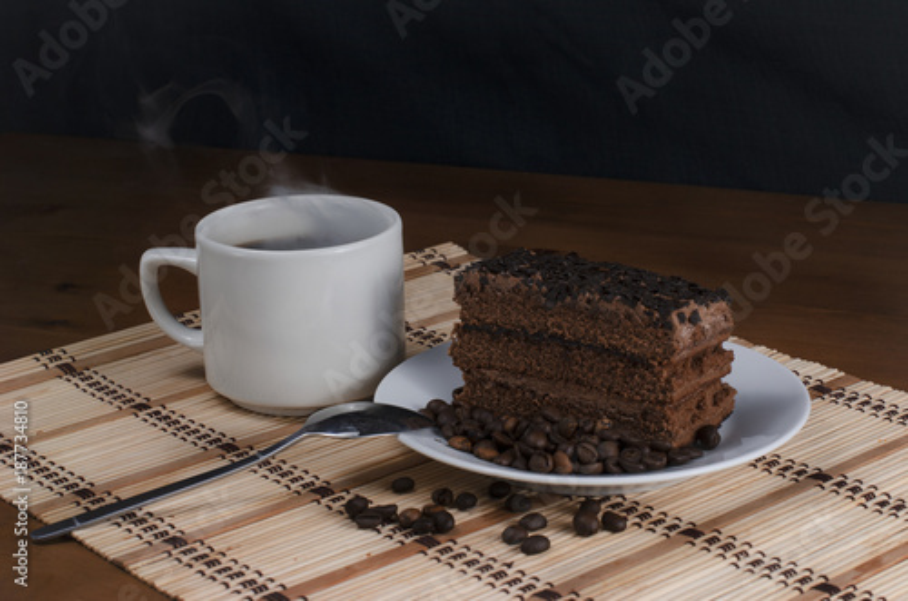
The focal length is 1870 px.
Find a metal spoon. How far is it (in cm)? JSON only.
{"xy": [315, 423], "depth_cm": 68.3}
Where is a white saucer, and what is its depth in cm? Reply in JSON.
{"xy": [740, 434], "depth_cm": 67.7}
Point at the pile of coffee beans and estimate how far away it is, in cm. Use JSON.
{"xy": [558, 443], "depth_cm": 65.6}
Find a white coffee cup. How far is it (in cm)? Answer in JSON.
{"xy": [291, 300], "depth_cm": 71.0}
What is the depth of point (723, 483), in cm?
66.9
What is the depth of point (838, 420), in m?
0.72
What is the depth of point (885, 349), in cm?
80.0
